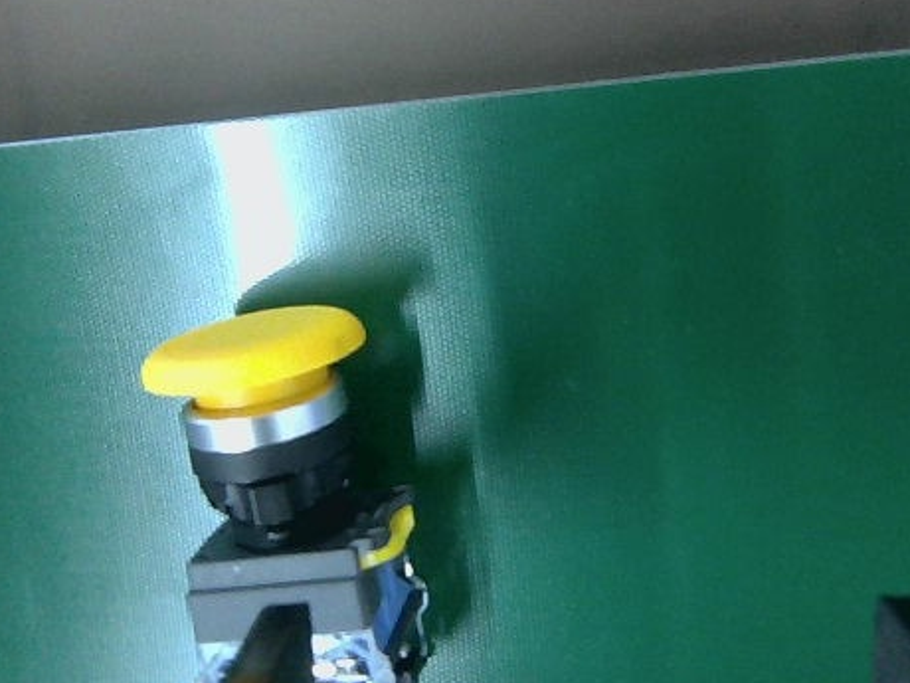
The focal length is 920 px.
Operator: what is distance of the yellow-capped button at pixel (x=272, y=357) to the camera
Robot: 15.9 cm or so.
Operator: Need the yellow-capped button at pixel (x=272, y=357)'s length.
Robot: Best guess, 3.9 cm.
